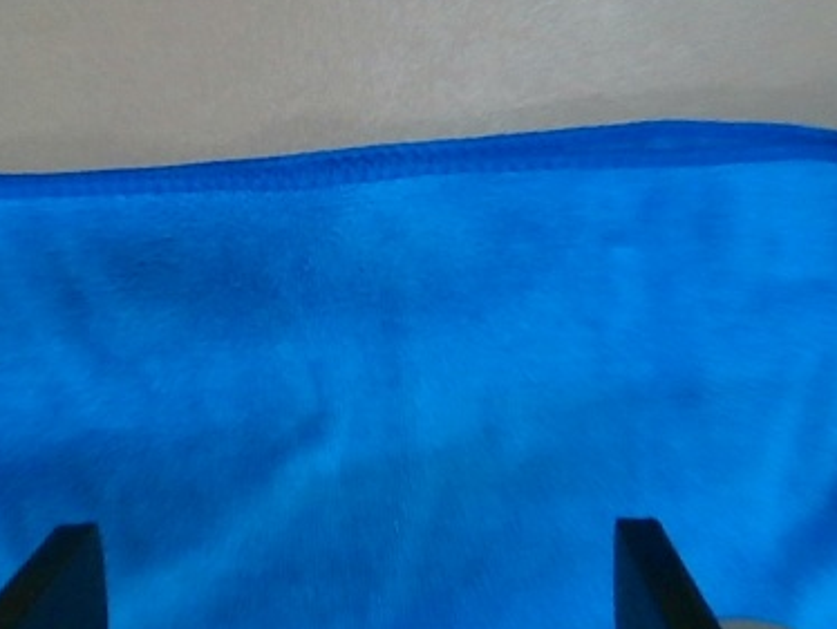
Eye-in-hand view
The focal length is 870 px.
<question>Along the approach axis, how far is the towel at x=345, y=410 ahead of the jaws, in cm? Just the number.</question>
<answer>6.3</answer>
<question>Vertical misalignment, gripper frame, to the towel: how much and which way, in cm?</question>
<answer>up: 0.4</answer>
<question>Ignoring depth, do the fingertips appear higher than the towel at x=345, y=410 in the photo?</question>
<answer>no</answer>
